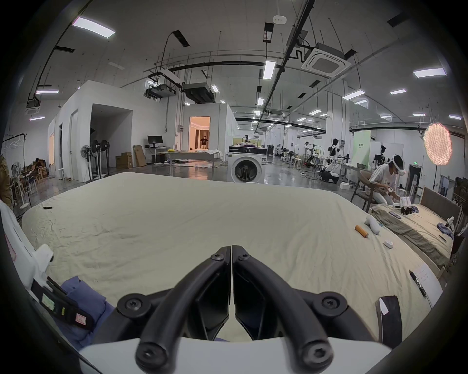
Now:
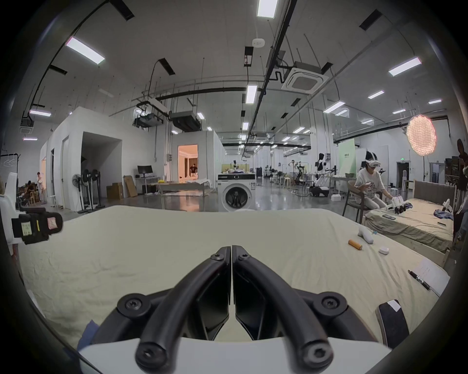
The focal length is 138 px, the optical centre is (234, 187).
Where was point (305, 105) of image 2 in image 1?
[324, 88]
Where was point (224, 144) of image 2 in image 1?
[237, 119]
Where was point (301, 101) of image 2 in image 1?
[320, 84]
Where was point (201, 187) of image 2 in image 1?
[211, 158]
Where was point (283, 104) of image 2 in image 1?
[301, 84]
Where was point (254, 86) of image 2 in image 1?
[273, 62]
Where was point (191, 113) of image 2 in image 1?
[205, 85]
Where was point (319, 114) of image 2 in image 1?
[338, 100]
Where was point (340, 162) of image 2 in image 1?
[354, 151]
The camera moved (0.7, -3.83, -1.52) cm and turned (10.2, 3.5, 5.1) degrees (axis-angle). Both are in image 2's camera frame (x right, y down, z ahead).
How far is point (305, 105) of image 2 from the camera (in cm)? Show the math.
Same point in image 1: (324, 88)
Lens distortion: too large to triangulate
Estimated depth ~ 547.1 cm
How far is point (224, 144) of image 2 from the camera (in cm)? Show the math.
Same point in image 1: (237, 119)
Lens distortion: too large to triangulate
Estimated depth ~ 815.2 cm
